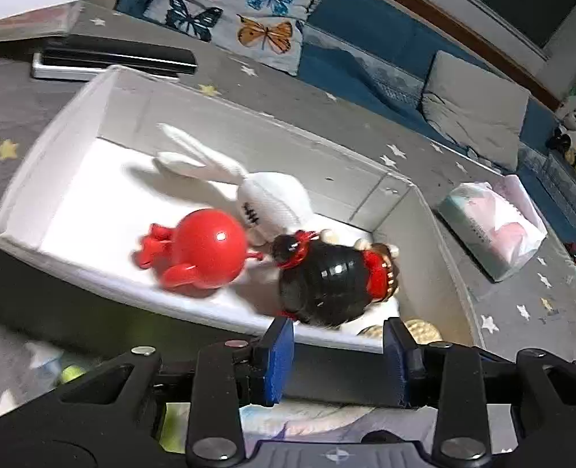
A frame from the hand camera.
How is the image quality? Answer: Somewhat soft, with purple fringing
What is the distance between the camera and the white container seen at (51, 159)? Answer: 212 millimeters
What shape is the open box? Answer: Rectangular
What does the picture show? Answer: A white open box holding several small soft-looking toys sits on a dark surface, with black gripper parts in the foreground.
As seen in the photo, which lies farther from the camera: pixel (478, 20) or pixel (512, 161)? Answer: Pixel (478, 20)
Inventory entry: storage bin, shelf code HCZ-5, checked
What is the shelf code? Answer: The shelf code is HCZ-5.
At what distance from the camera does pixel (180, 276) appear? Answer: 241 millimeters
